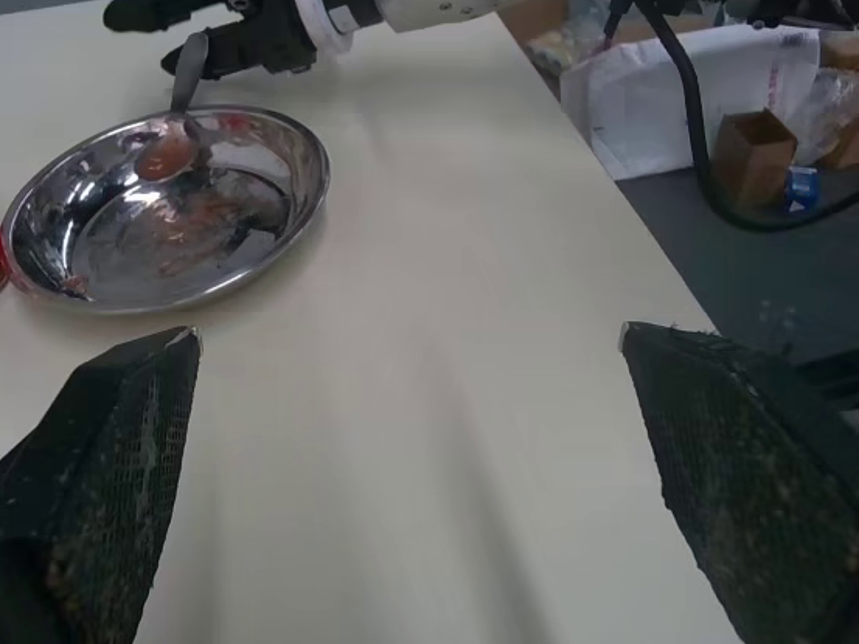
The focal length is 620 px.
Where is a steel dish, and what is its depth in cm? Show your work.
Position in the image: (272, 200)
Endpoints: (4, 236), (326, 186)
Size in the image = sqrt((326 - 4)^2 + (236 - 186)^2) = 326 px
Physical size ≈ 14.1 cm
Depth = focal length * physical size / size in the image = 620 * 14.1 / 326 = 26.8 cm
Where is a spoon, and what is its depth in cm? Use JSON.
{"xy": [177, 101], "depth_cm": 34.5}
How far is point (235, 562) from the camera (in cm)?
17.9
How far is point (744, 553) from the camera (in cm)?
6.8
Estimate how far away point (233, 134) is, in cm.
31.3
